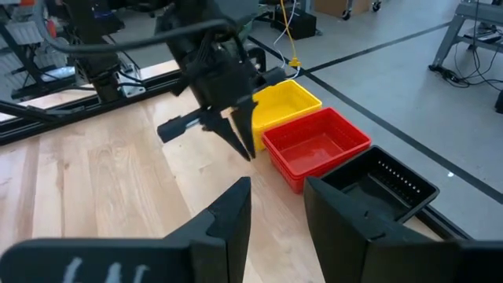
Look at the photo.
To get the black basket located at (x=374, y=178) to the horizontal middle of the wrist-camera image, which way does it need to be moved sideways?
Left
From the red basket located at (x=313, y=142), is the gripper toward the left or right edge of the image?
Left
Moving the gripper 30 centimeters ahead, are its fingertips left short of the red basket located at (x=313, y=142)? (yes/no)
Yes
